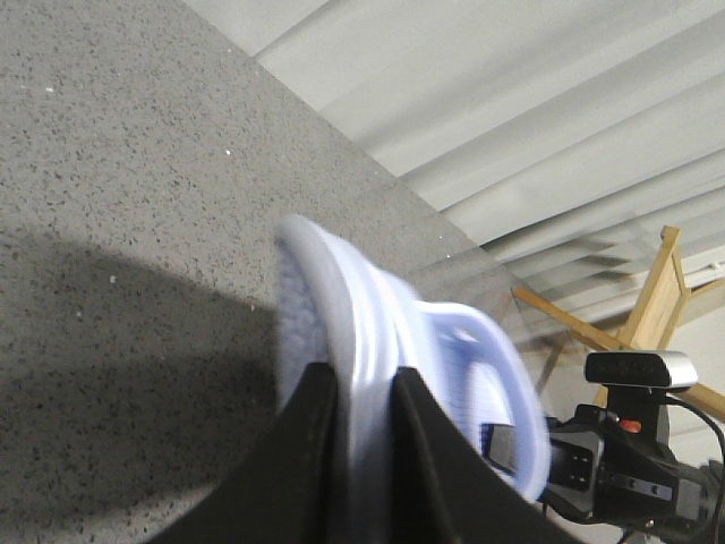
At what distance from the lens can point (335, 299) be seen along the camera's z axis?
12.3 centimetres

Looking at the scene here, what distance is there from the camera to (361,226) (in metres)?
0.526

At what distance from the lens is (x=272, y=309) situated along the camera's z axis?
352 mm

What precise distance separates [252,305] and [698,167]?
0.778 m

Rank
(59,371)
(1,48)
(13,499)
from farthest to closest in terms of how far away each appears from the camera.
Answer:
(1,48)
(59,371)
(13,499)

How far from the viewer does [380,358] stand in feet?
0.378

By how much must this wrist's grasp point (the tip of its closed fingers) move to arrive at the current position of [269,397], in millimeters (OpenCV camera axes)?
(-53, 51, 203)

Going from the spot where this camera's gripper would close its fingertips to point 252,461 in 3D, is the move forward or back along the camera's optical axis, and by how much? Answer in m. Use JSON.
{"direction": "back", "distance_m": 0.039}

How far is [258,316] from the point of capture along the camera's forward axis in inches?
13.29

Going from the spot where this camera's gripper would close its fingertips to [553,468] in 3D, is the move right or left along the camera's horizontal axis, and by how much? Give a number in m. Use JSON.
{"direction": "right", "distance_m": 0.118}

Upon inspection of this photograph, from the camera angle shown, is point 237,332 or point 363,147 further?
point 363,147

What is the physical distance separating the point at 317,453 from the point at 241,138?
341 mm

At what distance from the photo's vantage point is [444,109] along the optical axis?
1.921 ft

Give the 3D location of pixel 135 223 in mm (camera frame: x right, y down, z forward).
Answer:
(-113, -13, 279)

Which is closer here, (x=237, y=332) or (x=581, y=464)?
(x=237, y=332)

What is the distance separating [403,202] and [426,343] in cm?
50.3

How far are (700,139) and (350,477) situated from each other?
0.823 metres

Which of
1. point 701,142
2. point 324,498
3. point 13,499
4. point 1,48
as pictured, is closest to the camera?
point 324,498

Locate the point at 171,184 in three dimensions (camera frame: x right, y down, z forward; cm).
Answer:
(-10.7, -3.6, 31.3)

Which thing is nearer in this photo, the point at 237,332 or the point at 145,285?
the point at 145,285

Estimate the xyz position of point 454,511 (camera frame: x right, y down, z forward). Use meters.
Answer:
(0.011, 0.031, 0.067)

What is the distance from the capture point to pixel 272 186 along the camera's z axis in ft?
1.341

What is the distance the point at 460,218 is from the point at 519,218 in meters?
0.108

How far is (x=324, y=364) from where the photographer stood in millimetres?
112

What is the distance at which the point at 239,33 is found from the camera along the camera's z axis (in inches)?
17.16

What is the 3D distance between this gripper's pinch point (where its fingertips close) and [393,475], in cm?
2.1

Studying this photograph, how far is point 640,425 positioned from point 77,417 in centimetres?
34.3
